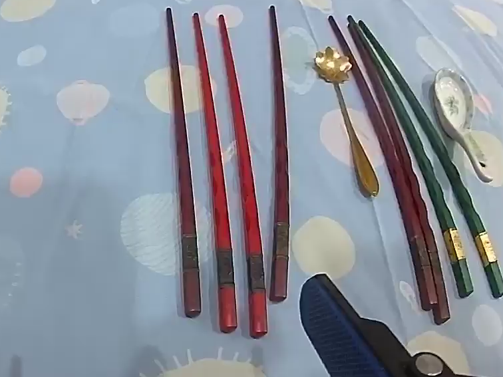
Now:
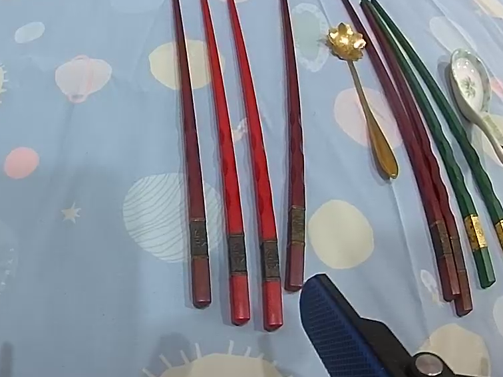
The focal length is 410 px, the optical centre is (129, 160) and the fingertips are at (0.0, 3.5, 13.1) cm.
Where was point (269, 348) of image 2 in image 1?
[256, 353]
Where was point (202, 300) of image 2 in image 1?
[193, 310]
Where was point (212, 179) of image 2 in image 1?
[203, 197]
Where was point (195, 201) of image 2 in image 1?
[187, 218]
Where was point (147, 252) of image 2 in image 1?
[143, 266]
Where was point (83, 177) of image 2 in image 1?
[84, 195]
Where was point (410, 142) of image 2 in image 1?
[392, 161]
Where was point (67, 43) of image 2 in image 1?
[68, 67]
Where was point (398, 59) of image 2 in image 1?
[382, 80]
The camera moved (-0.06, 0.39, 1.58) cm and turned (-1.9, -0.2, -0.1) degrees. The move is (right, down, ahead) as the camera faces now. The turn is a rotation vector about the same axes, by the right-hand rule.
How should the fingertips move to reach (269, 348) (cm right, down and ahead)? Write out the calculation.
Match in image 1: (256, 353)
Lens distortion: too large to triangulate
Estimated depth: about 14.7 cm
Right of the camera: about 5.7 cm
Down from the camera: about 7.6 cm
Offset = (right, down, depth) - fingertips = (5.7, 7.6, 14.7) - (0.0, 3.5, 13.1) = (5.7, 4.1, 1.6) cm
Would closing now pinch that exact spot? no
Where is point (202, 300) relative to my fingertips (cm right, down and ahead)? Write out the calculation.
Match in image 1: (193, 310)
Lens distortion: small
Corrected for the turn = (193, 310) rotated by (1.9, 0.2, 0.1) degrees = (193, 295)
Shift in x = 193 - 202 = -9 px, too small to triangulate
Estimated depth: about 16.1 cm
Right of the camera: about 3.0 cm
Down from the camera: about 5.8 cm
Offset = (right, down, depth) - fingertips = (3.0, 5.8, 16.1) - (0.0, 3.5, 13.1) = (3.0, 2.3, 3.0) cm
Would closing now pinch that exact spot? no
